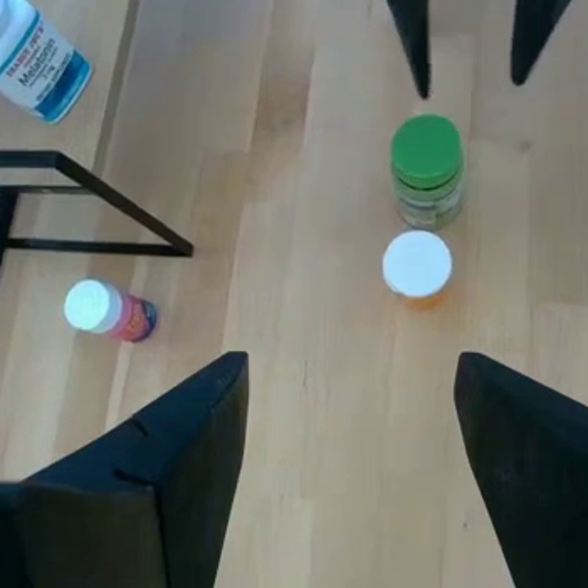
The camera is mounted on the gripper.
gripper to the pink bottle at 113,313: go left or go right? left
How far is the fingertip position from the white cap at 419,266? roughly 267 millimeters
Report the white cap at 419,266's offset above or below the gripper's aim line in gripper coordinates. down 54 millimeters
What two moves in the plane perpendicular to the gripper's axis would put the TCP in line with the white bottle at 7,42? left 174 millimeters, up 82 millimeters
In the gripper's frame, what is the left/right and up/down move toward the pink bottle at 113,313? left 152 millimeters, down 99 millimeters
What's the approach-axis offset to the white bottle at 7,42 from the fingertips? roughly 229 millimeters
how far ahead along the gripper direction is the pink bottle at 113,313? roughly 278 millimeters
